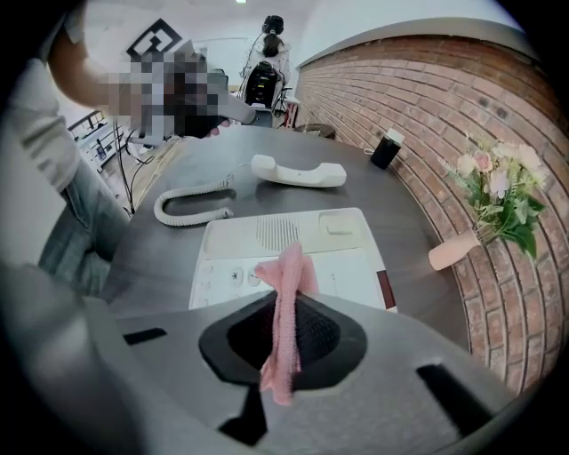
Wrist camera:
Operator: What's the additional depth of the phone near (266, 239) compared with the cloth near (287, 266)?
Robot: 40 mm
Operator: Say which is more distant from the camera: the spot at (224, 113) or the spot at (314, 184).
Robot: the spot at (314, 184)
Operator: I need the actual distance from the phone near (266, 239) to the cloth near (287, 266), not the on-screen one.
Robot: 50 mm
